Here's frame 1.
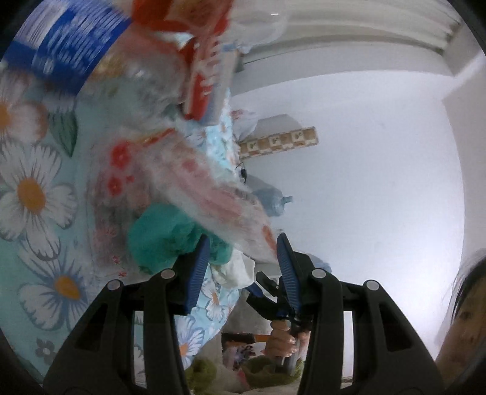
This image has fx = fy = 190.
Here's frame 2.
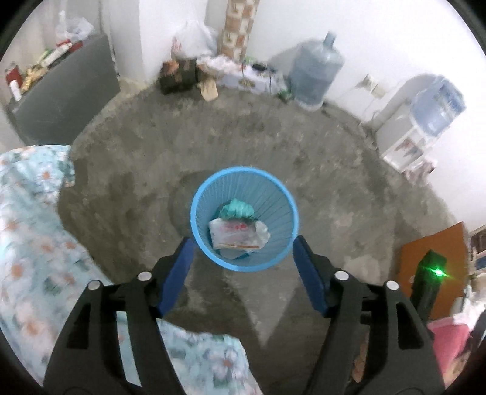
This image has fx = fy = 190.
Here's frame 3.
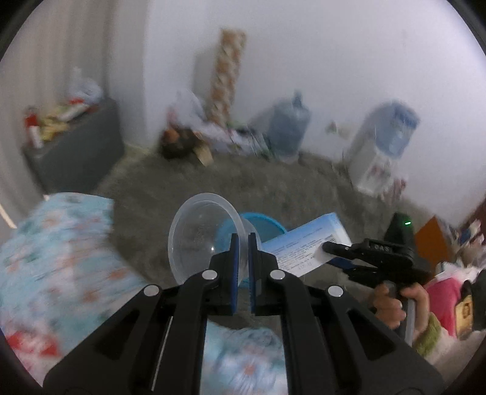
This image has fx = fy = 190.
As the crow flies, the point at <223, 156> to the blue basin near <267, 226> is 69.1 cm.
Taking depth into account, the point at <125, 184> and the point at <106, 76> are 76.1 cm apart.
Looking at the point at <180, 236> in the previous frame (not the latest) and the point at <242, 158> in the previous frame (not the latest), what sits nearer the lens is the point at <180, 236> in the previous frame (not the latest).
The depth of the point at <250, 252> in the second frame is 51.8 cm.
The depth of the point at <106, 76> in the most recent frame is 78.5 cm.
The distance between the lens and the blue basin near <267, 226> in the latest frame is 67.7 cm.
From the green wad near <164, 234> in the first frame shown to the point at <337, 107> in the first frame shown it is 192.5 cm.
